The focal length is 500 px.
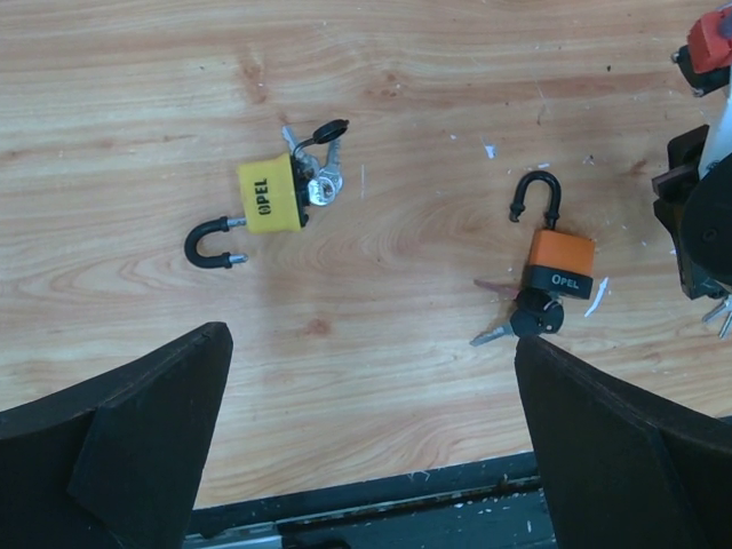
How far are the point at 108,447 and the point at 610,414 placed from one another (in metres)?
0.089

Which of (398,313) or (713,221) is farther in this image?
(398,313)

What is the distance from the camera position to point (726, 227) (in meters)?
0.167

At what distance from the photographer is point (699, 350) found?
382mm

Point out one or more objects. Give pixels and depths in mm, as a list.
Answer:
- orange padlock (559, 261): 340 mm
- yellow padlock (269, 195): 306 mm
- black-headed key (534, 320): 341 mm

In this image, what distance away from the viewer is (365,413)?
350 millimetres

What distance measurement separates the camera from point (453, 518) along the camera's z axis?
36.3 centimetres

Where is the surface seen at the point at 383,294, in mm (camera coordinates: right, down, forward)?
(12, 14, 346)

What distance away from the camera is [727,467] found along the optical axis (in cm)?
5.9

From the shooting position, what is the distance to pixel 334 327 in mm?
343

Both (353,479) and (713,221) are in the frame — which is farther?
(353,479)

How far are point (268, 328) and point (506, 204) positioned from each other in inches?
7.46

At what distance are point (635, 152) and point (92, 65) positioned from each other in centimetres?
38.0

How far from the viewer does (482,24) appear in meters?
0.344

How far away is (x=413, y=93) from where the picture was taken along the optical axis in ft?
1.118

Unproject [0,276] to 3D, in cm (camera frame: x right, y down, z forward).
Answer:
(-23.2, 0.1, 31.3)

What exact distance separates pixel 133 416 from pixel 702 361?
42.8cm
